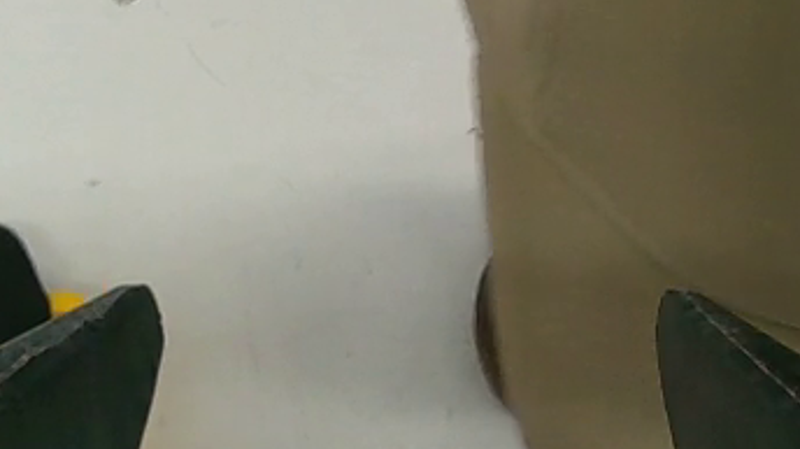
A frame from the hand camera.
Determine whether the tan cap at pixel <689, 108> is within 9 centimeters of the end-effector fingertips. Yes.
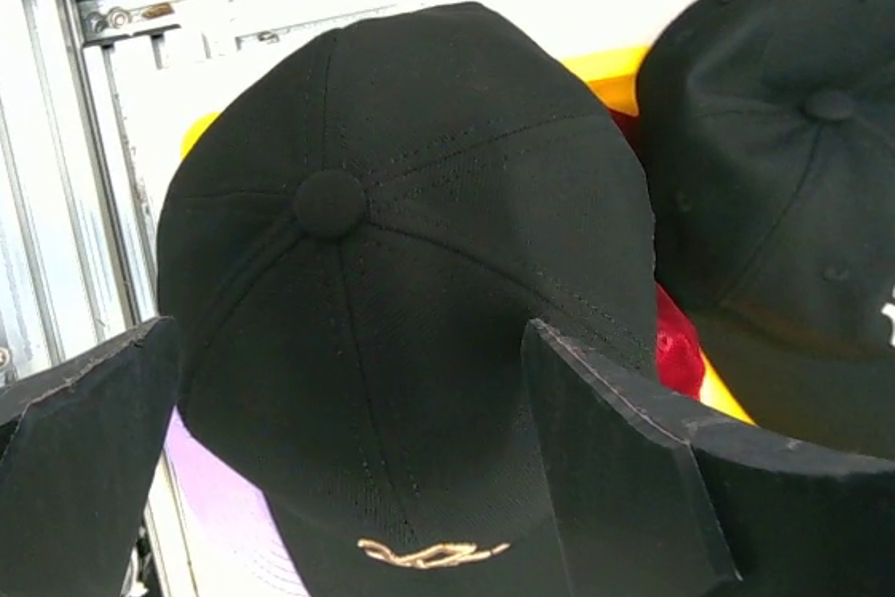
Determine whether the NY cap at pixel <784, 195> is within 45 centimeters of the end-effector fingertips. Yes.
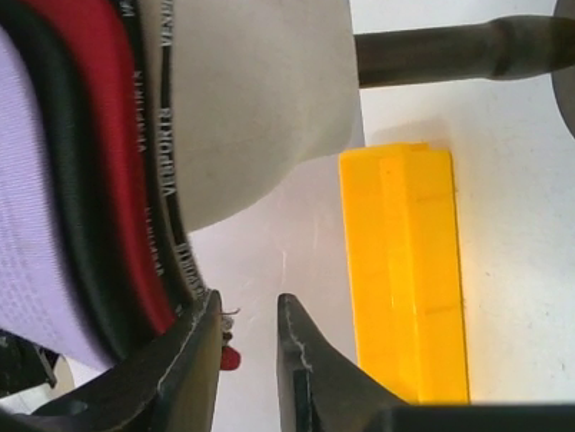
Determine whether the red brim at pixel <93, 90> is within 4 centimeters of the end-effector fingertips. No.
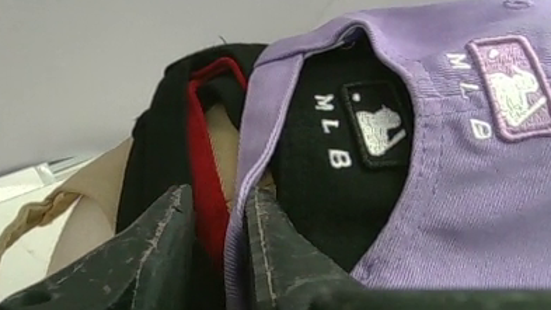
Determine whether the lavender cap at pixel <530, 174> is within 3.9 centimeters of the end-effector fingertips. No.
